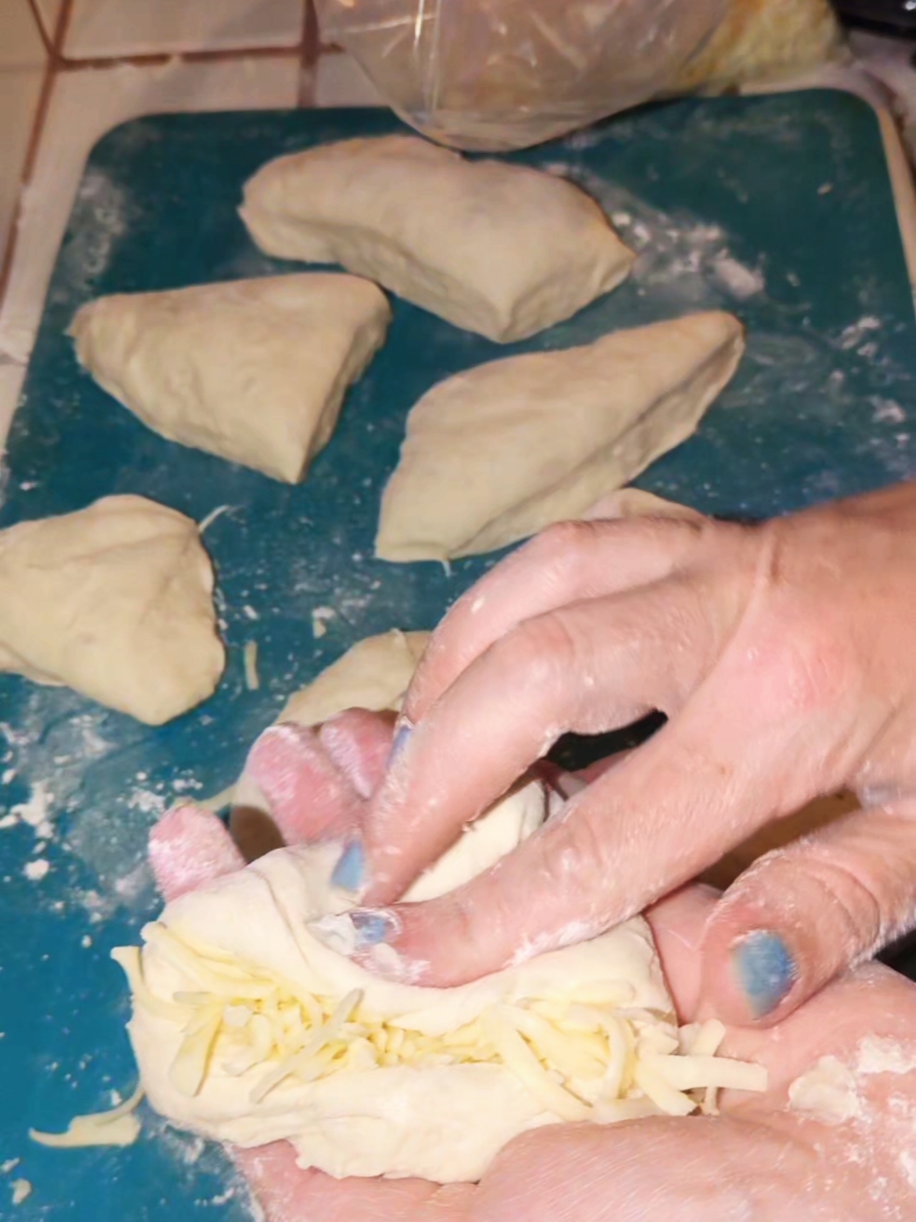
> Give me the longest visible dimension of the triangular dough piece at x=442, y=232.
Around 3.4in long.
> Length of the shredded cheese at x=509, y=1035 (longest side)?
I'd put the shredded cheese at x=509, y=1035 at 3.7in.
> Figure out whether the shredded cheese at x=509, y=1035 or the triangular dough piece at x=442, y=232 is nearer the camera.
That would be the shredded cheese.
